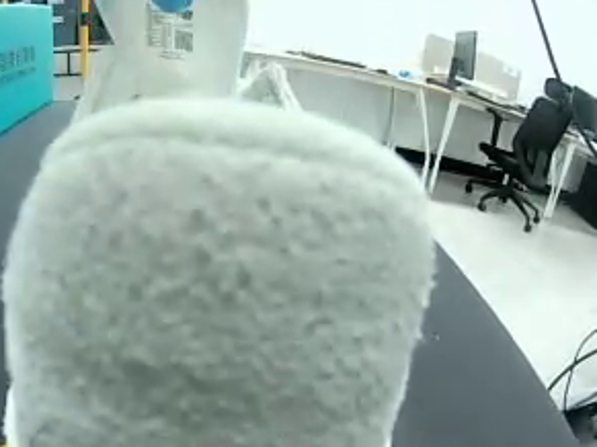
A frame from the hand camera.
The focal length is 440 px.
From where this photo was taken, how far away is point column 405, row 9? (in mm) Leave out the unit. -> 2999
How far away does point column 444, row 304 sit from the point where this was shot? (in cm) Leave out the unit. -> 24.9
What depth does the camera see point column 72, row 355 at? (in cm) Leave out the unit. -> 4.5
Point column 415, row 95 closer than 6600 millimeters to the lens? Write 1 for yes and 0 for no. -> 1
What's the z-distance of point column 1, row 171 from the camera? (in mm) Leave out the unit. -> 307
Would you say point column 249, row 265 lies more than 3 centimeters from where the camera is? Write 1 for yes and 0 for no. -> 1
